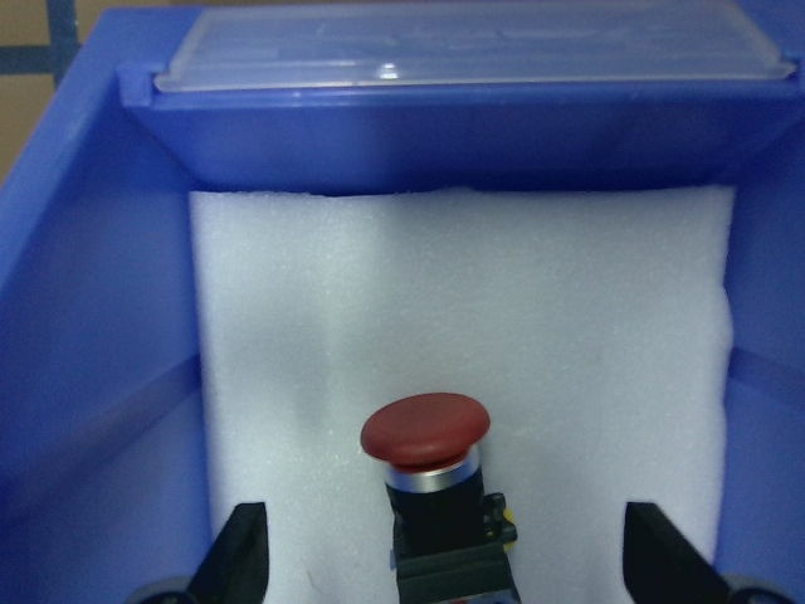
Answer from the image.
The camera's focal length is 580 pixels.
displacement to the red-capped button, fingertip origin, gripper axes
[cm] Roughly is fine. Left 1 centimetre / up 2 centimetres / forward 0 centimetres
